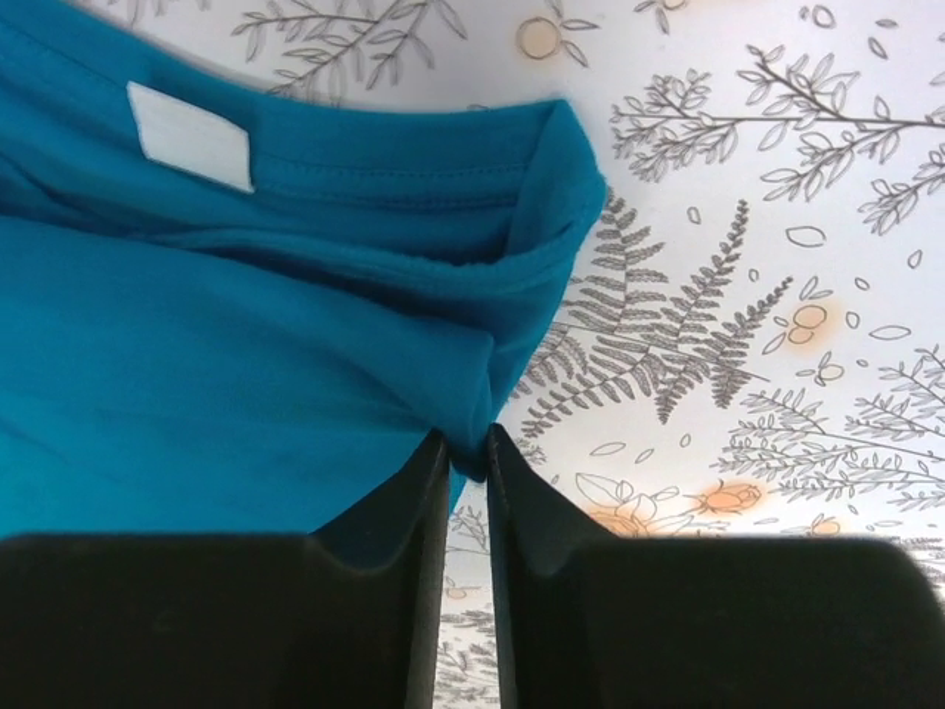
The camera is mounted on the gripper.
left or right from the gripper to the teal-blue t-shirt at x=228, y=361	left
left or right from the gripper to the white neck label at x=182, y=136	left
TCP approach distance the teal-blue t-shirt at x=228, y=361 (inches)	0.7
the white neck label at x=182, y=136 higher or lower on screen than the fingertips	higher
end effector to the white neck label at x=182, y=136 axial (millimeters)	44
